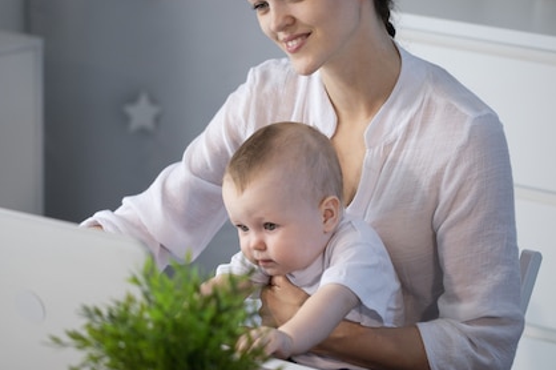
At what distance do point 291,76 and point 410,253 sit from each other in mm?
423

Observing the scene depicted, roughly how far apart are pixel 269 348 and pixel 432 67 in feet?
2.99

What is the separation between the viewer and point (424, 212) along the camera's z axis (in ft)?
9.57

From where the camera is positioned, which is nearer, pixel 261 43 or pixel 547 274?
pixel 547 274

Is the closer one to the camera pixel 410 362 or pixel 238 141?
pixel 410 362

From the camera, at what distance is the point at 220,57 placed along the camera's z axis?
18.2ft

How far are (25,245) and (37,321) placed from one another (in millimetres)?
102

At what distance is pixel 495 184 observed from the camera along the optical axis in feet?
9.34

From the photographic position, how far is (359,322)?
9.08 feet

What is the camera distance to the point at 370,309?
274cm

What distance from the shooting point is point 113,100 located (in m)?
5.90

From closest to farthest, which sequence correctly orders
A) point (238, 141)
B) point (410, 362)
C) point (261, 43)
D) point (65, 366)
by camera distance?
1. point (65, 366)
2. point (410, 362)
3. point (238, 141)
4. point (261, 43)

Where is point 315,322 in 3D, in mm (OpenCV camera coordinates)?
(48, 174, 2496)

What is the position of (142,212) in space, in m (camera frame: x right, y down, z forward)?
(-0.22, 0.04, 3.23)

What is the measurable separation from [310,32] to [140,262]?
1.07 metres

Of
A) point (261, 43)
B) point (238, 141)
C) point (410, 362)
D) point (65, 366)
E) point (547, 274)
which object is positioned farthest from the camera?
point (261, 43)

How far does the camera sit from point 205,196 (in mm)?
3252

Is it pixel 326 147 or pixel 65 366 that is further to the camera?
pixel 326 147

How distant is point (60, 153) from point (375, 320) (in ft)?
11.3

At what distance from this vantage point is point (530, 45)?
3.91 metres

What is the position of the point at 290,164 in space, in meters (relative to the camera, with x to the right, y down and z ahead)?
(0.02, -0.03, 2.71)

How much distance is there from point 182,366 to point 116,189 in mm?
4266

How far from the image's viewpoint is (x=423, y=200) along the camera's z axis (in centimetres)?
291
